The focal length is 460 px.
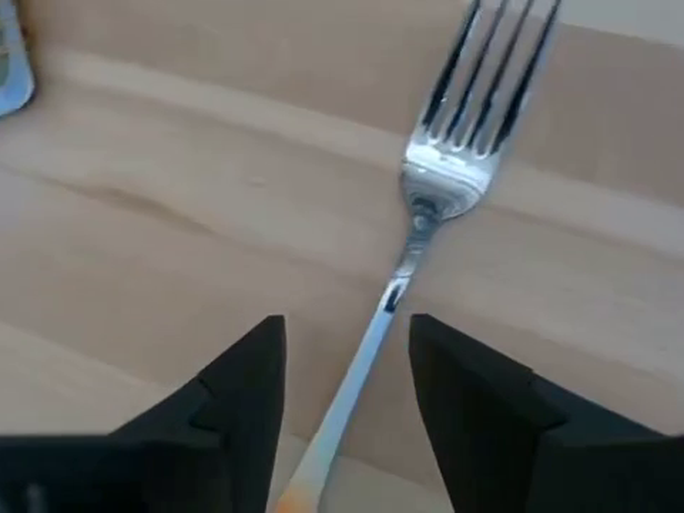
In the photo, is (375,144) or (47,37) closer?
(375,144)

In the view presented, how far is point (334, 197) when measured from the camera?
13.3 centimetres

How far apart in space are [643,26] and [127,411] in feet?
0.60

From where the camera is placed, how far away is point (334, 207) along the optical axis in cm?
13.3

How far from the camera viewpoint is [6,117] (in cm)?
15.6

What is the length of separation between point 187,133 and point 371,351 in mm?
89

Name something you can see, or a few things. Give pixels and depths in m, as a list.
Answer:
- fork (428,214): 0.129 m

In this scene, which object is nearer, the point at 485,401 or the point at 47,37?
the point at 485,401

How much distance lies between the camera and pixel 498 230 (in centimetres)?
12.7

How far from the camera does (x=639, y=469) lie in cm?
4.6

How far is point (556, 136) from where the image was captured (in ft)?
0.42

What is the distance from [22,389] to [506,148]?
16.3 centimetres

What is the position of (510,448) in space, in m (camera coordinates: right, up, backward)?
(0.024, -0.027, -0.066)

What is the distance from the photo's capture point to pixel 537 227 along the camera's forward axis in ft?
0.41

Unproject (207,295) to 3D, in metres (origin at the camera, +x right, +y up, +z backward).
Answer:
(-0.040, -0.012, -0.134)

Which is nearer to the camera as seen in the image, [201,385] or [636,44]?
[201,385]

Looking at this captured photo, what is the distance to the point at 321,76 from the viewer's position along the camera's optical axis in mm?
140
